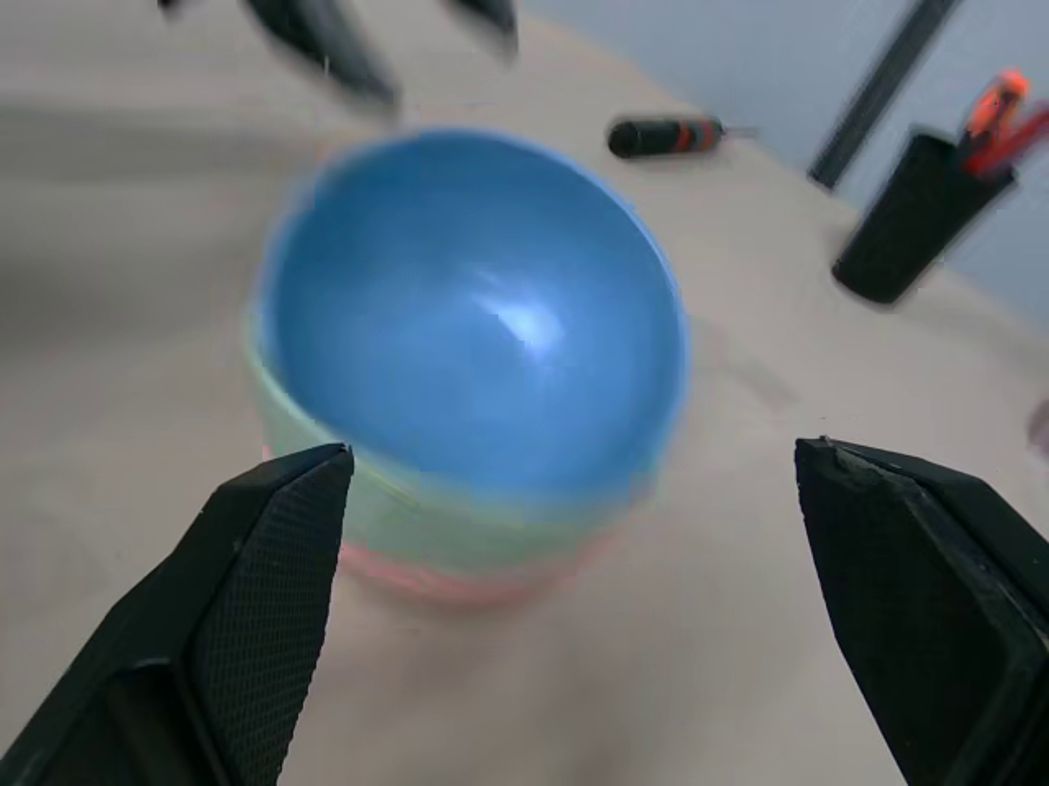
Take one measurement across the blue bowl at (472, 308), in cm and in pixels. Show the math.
Actual span: about 13.8 cm
Endpoints: (280, 235), (684, 389)
Span in pixels = sqrt((684 - 280)^2 + (389 - 235)^2) = 432 px
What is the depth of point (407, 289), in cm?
24.5
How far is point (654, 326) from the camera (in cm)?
23.5
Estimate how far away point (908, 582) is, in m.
0.071
